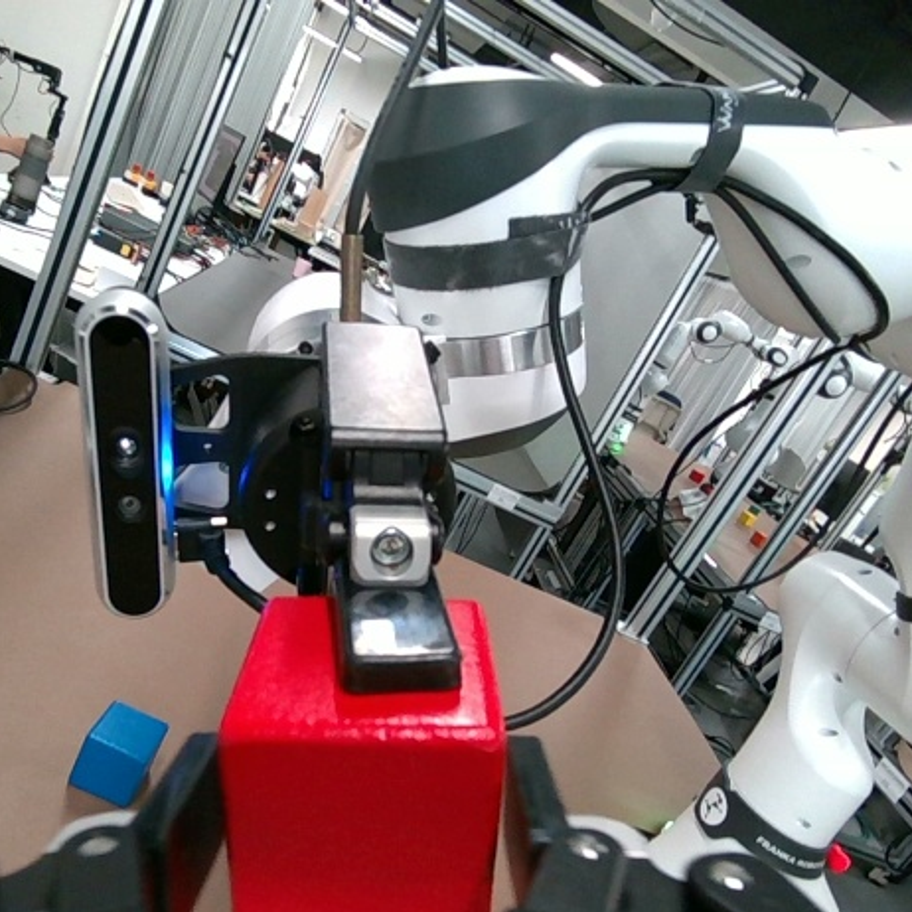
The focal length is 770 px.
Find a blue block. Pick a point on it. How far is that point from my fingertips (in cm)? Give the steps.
Where the fingertips would meet: pixel (364, 771), depth ≈ 16.4 cm
Blue block: pixel (121, 747), depth ≈ 57.8 cm
Forward = object depth - fingertip depth = 57.8 - 16.4 = 41.4 cm
Right of the fingertips ≈ -21.1 cm
Down from the fingertips ≈ 13.9 cm
Distance = √(forward² + right² + down²) = √(41.4² + (-21.1)² + 13.9²) = 48.5 cm
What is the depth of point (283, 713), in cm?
13.6
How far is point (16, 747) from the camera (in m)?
0.592
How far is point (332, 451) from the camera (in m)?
0.159
